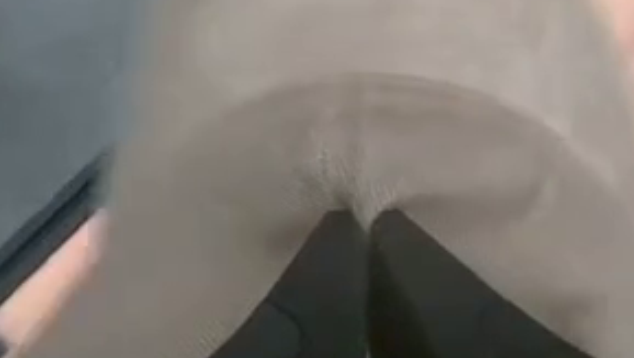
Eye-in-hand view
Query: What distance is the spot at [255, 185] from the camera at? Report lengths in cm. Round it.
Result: 13
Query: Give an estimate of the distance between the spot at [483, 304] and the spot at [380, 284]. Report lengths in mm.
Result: 14
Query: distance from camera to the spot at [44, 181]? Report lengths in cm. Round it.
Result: 115
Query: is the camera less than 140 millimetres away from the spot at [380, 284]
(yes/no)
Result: yes
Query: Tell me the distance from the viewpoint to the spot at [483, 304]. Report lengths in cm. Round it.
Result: 8
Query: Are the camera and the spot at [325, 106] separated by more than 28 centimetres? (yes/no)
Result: no
